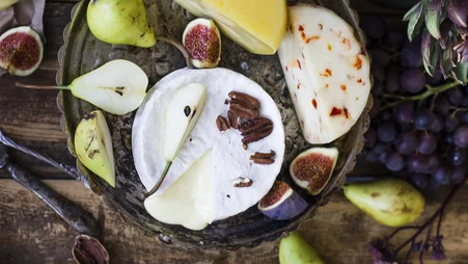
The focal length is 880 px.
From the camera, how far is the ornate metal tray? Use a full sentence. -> The distance from the camera to the ornate metal tray is 88.4 cm.
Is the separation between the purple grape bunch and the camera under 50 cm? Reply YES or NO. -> NO
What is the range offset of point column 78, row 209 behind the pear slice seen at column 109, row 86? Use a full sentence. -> Relative to the pear slice seen at column 109, row 86, point column 78, row 209 is further back by 12.9 cm.
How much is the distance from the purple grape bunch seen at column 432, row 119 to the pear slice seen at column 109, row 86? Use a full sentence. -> The distance separating the purple grape bunch seen at column 432, row 119 and the pear slice seen at column 109, row 86 is roughly 34.4 cm.
